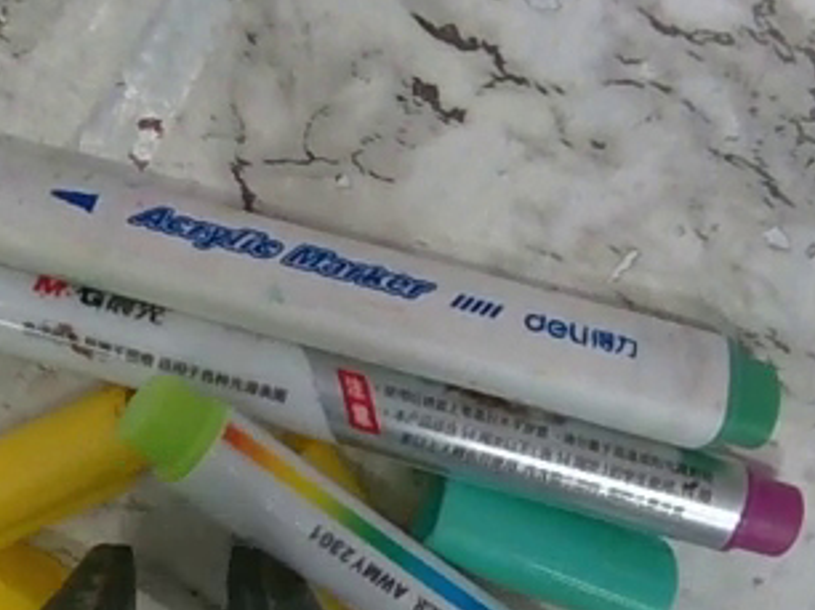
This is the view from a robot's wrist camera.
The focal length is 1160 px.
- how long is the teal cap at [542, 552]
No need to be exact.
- 3 cm
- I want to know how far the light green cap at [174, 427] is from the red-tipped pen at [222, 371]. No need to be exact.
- 1 cm
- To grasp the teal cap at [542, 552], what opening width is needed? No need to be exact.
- 1 cm
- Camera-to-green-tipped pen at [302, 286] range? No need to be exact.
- 12 cm
